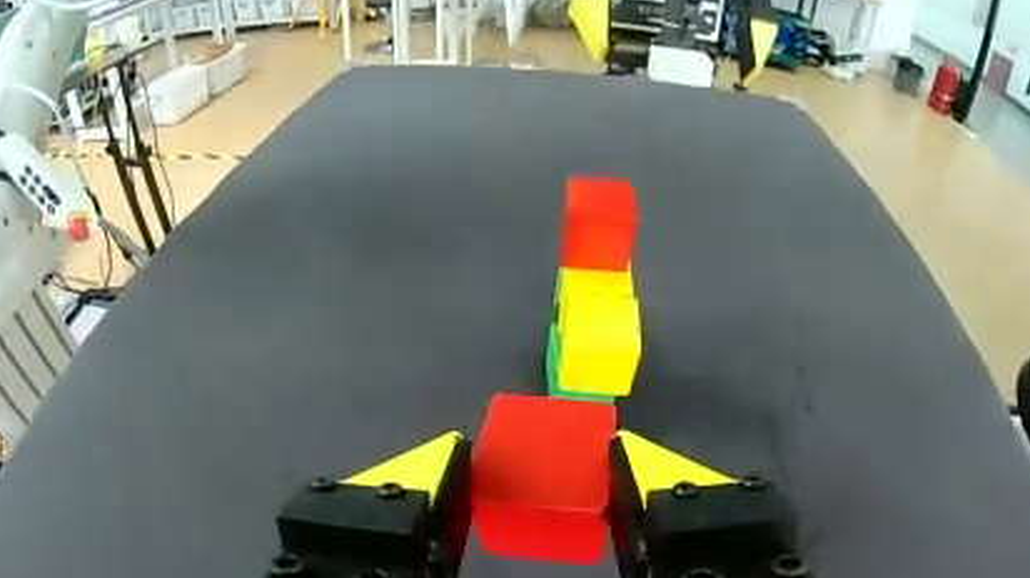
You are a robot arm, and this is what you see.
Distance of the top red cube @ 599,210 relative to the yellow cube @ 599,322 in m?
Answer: 0.047m
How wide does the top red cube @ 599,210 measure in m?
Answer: 0.029m
